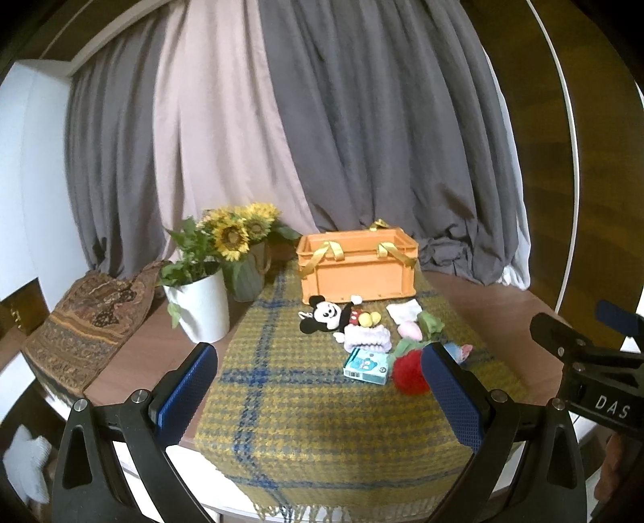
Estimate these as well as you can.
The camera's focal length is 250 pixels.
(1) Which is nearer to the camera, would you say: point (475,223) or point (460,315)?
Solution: point (460,315)
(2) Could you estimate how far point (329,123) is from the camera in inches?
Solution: around 24.8 in
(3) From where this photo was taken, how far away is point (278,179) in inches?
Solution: around 28.3 in
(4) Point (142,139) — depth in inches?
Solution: around 24.3 in
